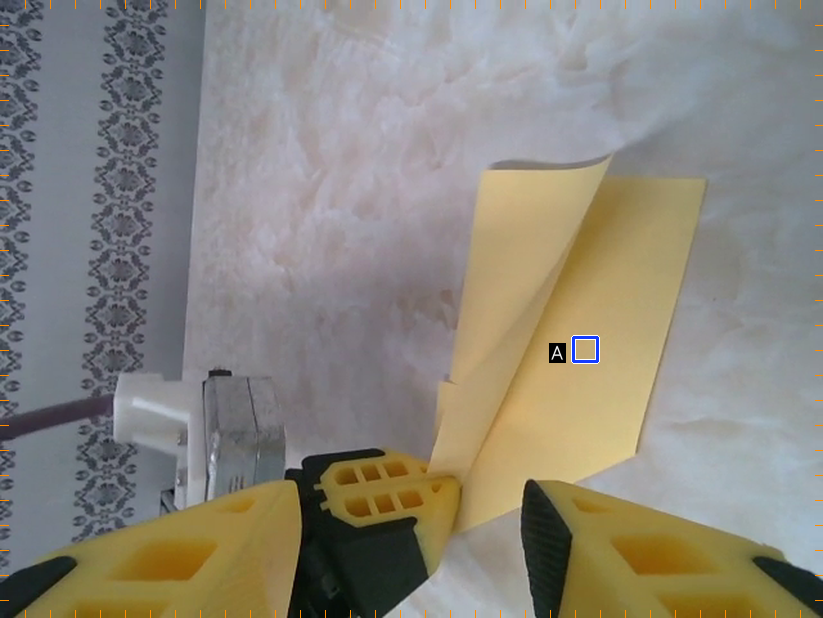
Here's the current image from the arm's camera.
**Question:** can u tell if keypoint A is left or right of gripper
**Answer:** Right.

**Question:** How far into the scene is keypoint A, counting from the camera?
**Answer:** 19.1 cm.

